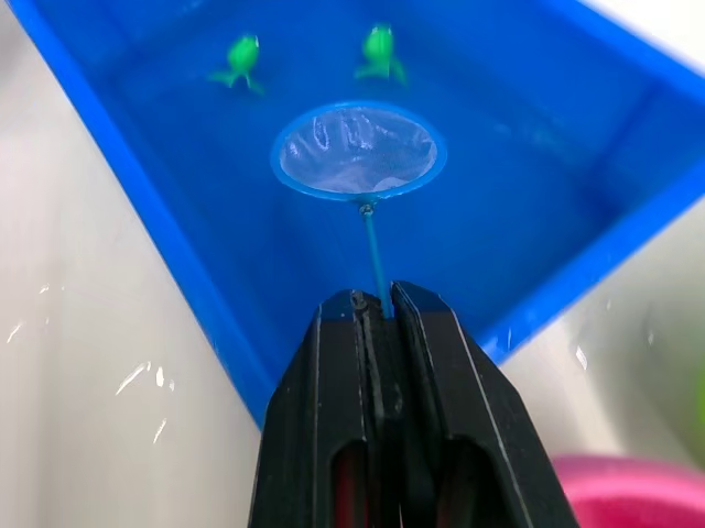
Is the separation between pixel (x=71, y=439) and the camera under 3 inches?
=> no
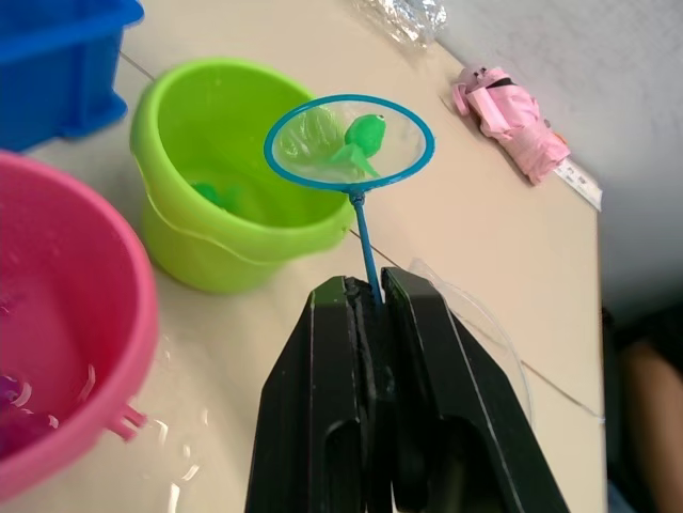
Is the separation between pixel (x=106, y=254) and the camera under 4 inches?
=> no
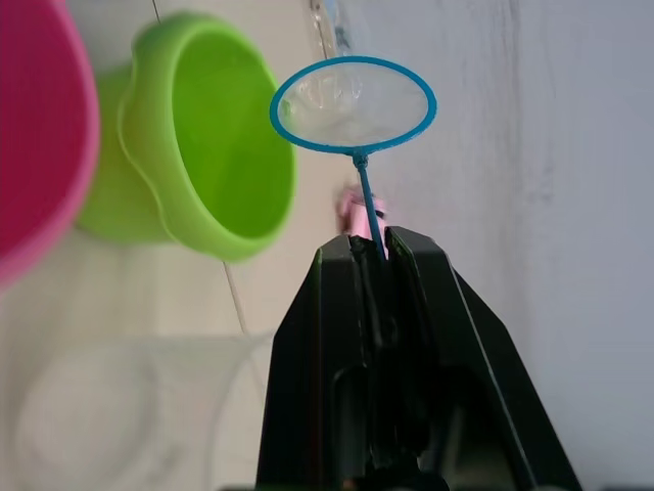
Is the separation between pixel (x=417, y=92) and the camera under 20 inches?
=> yes
